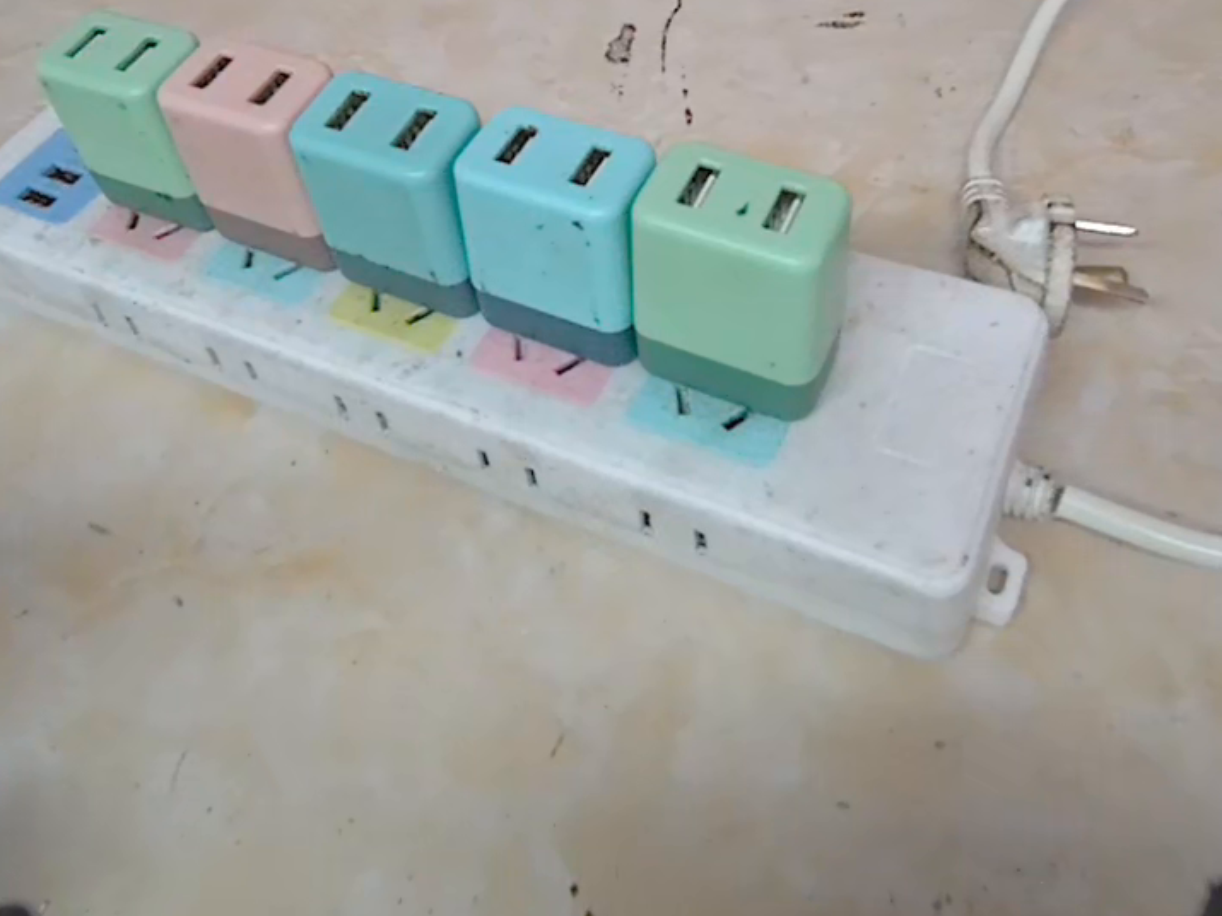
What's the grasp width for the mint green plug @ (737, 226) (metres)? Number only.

0.044

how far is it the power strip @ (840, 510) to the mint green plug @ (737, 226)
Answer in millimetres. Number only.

58

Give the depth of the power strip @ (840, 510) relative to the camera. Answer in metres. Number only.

0.233

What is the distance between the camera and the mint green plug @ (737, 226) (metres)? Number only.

0.222

